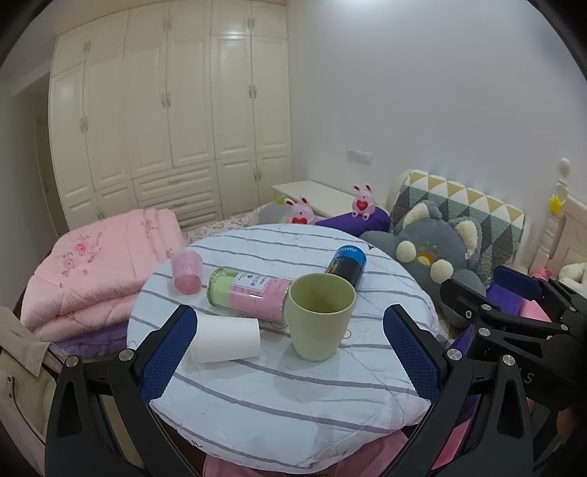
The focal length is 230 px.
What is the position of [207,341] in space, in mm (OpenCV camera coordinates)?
(-96, 119, 239)

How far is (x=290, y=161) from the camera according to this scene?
89.42 inches

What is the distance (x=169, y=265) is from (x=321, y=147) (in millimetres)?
1662

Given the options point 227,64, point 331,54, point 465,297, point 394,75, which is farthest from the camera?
point 227,64

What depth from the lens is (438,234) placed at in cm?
73.8

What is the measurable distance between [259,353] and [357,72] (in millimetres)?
1665

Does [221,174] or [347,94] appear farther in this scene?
[221,174]

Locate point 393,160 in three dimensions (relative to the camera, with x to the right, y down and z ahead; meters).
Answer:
(0.643, -0.494, 1.223)

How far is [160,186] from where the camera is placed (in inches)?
68.17

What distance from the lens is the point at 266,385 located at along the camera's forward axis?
238 millimetres

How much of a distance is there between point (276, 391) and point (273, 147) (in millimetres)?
2201

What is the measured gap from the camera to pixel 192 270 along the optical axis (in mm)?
387

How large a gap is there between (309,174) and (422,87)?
52.73 inches

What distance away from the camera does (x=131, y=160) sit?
150.1 centimetres

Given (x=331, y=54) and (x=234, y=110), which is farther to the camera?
(x=234, y=110)

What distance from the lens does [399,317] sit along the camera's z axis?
0.301 ft

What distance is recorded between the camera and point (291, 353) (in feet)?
0.927

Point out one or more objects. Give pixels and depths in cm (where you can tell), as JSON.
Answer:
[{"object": "pink-and-green clear bottle", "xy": [249, 295]}, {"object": "pink quilt", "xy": [95, 271], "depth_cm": 68.5}, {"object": "white paper cup", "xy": [225, 339], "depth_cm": 24.8}, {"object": "pale green cup", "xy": [320, 316], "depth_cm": 22.1}, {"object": "round striped table", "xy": [293, 396], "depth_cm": 22.1}]
